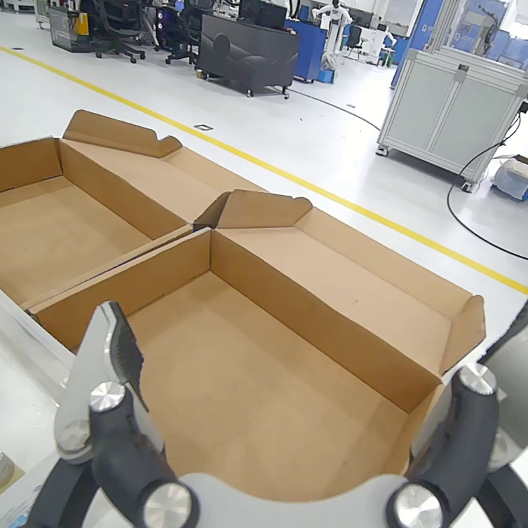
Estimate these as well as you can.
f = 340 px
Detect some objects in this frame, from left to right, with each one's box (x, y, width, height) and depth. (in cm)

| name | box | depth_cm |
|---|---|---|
| open cardboard box | [32, 191, 453, 310] | 39.8 |
| small metal part | [57, 419, 33, 35] | 8.1 |

